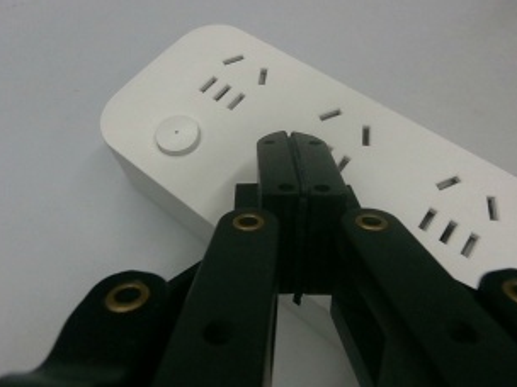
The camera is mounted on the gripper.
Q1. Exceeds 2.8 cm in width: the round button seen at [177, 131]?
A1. no

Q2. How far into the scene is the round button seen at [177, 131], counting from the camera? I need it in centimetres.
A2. about 12.0 cm

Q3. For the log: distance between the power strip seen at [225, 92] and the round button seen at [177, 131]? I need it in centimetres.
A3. about 2.4 cm

